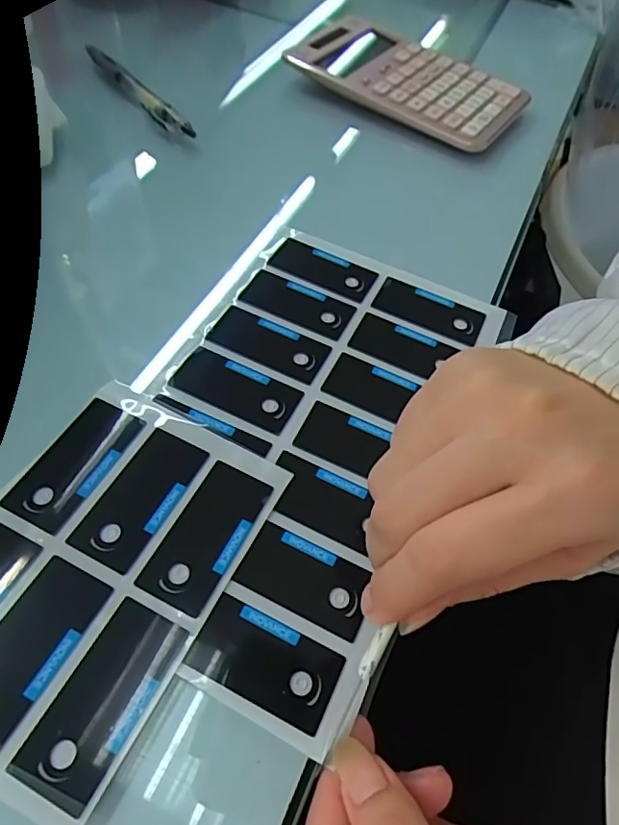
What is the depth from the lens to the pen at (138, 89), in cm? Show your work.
Edges: (86, 47), (193, 138)
Physical size across the line of sight: about 10.3 cm
Size in pixels = sqrt((193 - 86)^2 + (138 - 47)^2) = 140 px
Focal length: about 540 px
Distance = focal length * physical size / size in pixels = 540 * 10.3 / 140 = 39.7 cm
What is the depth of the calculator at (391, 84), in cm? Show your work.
Edges: (305, 39), (507, 128)
Physical size across the line of sight: about 17.7 cm
Size in pixels = sqrt((507 - 305)^2 + (128 - 39)^2) = 221 px
Distance = focal length * physical size / size in pixels = 540 * 17.7 / 221 = 43.2 cm
